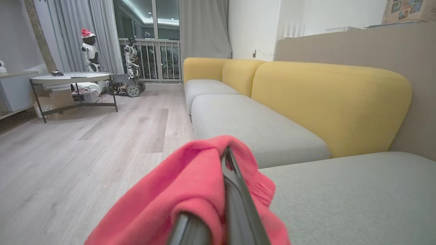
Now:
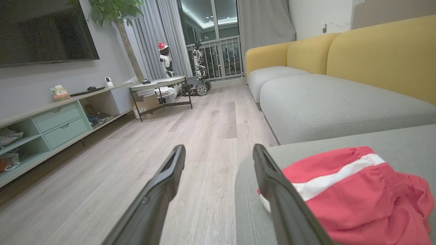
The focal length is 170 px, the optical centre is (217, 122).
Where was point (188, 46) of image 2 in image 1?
[120, 39]
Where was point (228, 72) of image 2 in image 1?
[165, 75]
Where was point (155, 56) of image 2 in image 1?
[76, 43]
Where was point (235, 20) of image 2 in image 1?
[178, 24]
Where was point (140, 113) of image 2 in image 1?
[44, 112]
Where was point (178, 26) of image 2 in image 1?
[111, 15]
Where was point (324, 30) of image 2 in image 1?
[254, 55]
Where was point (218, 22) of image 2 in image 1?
[159, 21]
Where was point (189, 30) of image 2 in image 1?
[126, 22]
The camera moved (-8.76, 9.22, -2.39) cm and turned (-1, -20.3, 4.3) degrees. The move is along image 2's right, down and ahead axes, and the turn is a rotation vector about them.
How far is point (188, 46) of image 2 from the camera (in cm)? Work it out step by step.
Same point in image 1: (120, 39)
Lens distortion: small
Corrected for the turn = (120, 39) rotated by (1, 20.3, -4.3) degrees = (183, 51)
Parallax in x = 183 - 188 = -5 px, too small to triangulate
Depth ≈ 365.1 cm
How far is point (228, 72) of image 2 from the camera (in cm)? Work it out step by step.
Same point in image 1: (165, 75)
Lens distortion: small
Corrected for the turn = (165, 75) rotated by (1, 20.3, -4.3) degrees = (223, 76)
Parallax in x = 223 - 228 = -5 px, too small to triangulate
Depth ≈ 385.6 cm
